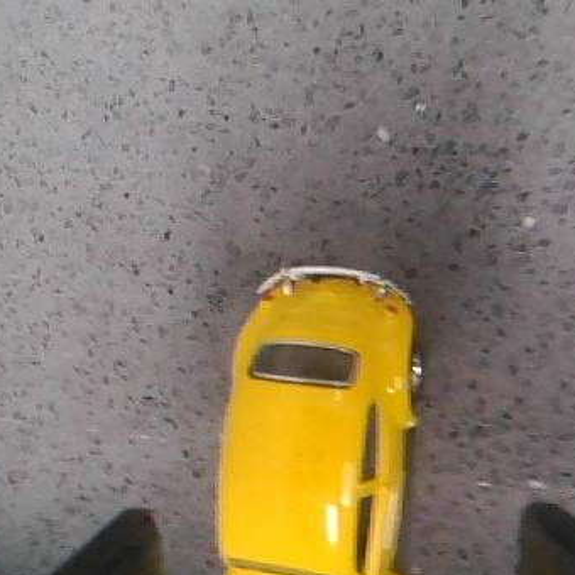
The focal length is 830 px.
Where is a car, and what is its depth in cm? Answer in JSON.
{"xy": [327, 371], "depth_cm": 19.0}
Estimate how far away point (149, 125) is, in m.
0.239
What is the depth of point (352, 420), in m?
0.184
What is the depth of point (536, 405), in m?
0.209
